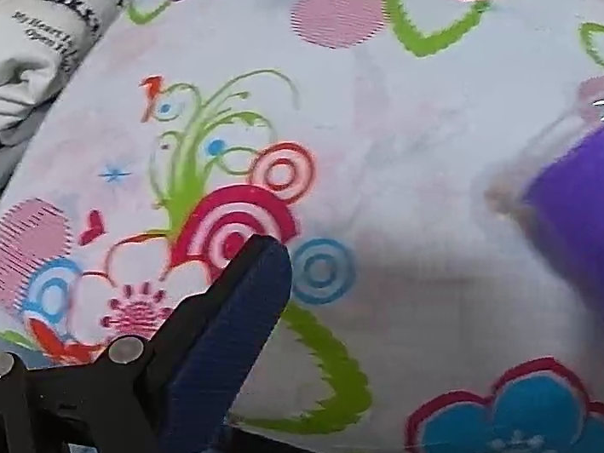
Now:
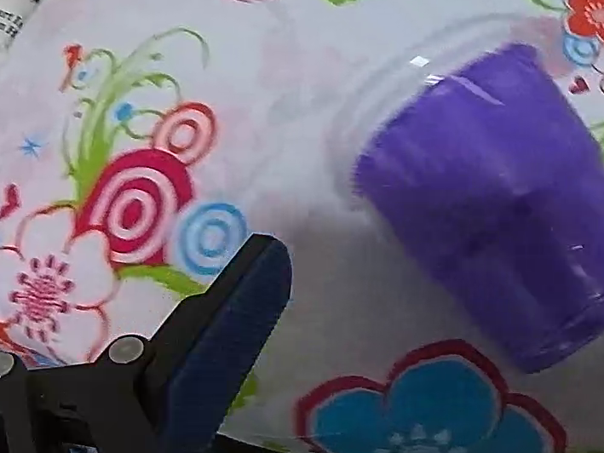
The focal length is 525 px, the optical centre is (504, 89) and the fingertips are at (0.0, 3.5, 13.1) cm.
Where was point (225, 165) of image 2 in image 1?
[326, 204]
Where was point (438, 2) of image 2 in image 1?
[511, 59]
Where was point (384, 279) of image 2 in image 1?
[482, 307]
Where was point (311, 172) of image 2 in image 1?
[411, 213]
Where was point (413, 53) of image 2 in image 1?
[495, 107]
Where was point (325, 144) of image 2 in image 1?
[422, 188]
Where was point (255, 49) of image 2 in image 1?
[345, 95]
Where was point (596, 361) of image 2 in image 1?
out of view
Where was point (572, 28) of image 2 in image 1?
out of view
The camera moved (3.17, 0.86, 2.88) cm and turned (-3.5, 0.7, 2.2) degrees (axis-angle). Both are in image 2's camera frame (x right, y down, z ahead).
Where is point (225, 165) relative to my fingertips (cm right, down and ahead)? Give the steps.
Match in image 1: (326, 204)
Lens distortion: too large to triangulate
Depth by eye ≈ 17.7 cm
Right of the camera ≈ -10.5 cm
Down from the camera ≈ 2.9 cm
From the fingertips = (right, down, depth) - fingertips = (-10.5, 2.9, 17.7) - (0.0, 3.5, 13.1) = (-10.5, -0.6, 4.6) cm
Is that point where the fingertips would close? no
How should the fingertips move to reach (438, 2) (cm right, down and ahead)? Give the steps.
Match in image 1: (511, 59)
Lens distortion: small
Without the rotation = (511, 59) rotated by (3.5, -0.7, -2.2) degrees = (503, 27)
Shift in x = 503 - 438 = 65 px
Pixels from centre = 503 - 504 = -1 px
Depth = (focal length × move right - pixels from centre × move ahead) / shift = (525 × 3.17 - (-1) × 2.88) / 65 = (1664.25 - (-2.88)) / 65 = 1667.13 / 65 = 25.6 cm
Right of the camera = (x - centre x) × depth / focal length = (438 - 504) × 25.6 / 525 = -3.2 cm
Down from the camera = (y - centre y) × depth / focal length = (2 - 89) × 25.6 / 525 = -4.2 cm
From the fingertips = (right, down, depth) - fingertips = (-3.2, -4.2, 25.6) - (0.0, 3.5, 13.1) = (-3.2, -7.7, 12.5) cm
Is that point where the fingertips would close? no
